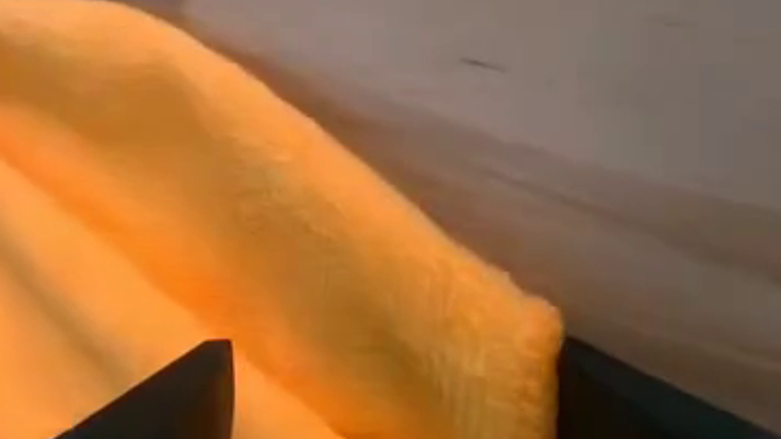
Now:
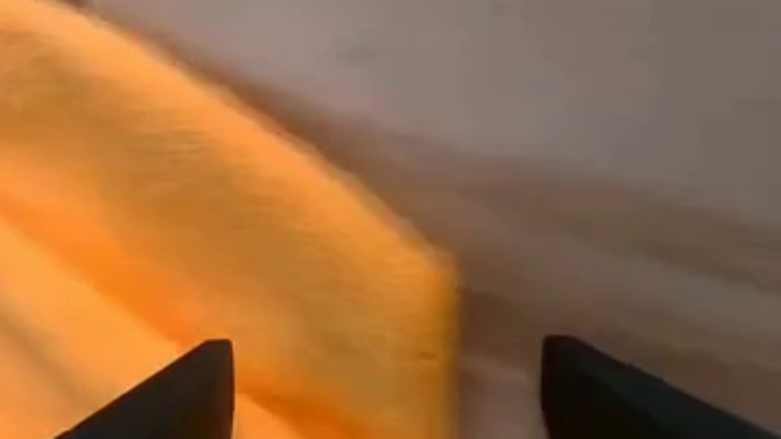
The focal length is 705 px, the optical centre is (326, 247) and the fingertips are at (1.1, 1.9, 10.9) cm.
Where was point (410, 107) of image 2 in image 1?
[529, 123]
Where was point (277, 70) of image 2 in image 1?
[387, 81]
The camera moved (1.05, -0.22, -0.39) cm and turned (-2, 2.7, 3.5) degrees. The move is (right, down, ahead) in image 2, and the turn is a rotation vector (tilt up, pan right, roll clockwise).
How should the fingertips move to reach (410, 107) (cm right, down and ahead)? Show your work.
Match in image 1: (529, 123)
Lens distortion: small
Without the rotation = (529, 123) rotated by (2, -2.7, -3.5) degrees = (486, 88)
Shift in x = 486 − 410 = 76 px
Pixels from centre = 486 − 326 = 160 px
Depth = (focal length × move right − pixels from centre × move ahead) / shift = (705 × 1.05 − 160 × (-0.39)) / 76 = (740.25 − (-62.4)) / 76 = 802.65 / 76 = 10.6 cm
Right of the camera = (x − centre x) × depth / focal length = (410 − 326) × 10.6 / 705 = 1.3 cm
Down from the camera = (y − centre y) × depth / focal length = (107 − 247) × 10.6 / 705 = -2.1 cm
Offset = (right, down, depth) − fingertips = (1.3, -2.1, 10.6) − (1.1, 1.9, 10.9) = (0.2, -4.0, -0.3) cm
If I closed now, would that point be between the fingertips? no
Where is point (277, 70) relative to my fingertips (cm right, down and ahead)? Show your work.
Match in image 1: (387, 81)
Lens distortion: small
Without the rotation = (387, 81) rotated by (2, -2.7, -3.5) degrees = (343, 53)
Shift in x = 343 − 277 = 66 px
Pixels from centre = 343 − 326 = 17 px
Depth = (focal length × move right − pixels from centre × move ahead) / shift = (705 × 1.05 − 17 × (-0.39)) / 66 = (740.25 − (-6.63)) / 66 = 746.88 / 66 = 11.3 cm
Right of the camera = (x − centre x) × depth / focal length = (277 − 326) × 11.3 / 705 = -0.8 cm
Down from the camera = (y − centre y) × depth / focal length = (70 − 247) × 11.3 / 705 = -2.8 cm
Offset = (right, down, depth) − fingertips = (-0.8, -2.8, 11.3) − (1.1, 1.9, 10.9) = (-1.9, -4.7, 0.4) cm
If I closed now, would that point be between the fingertips? no
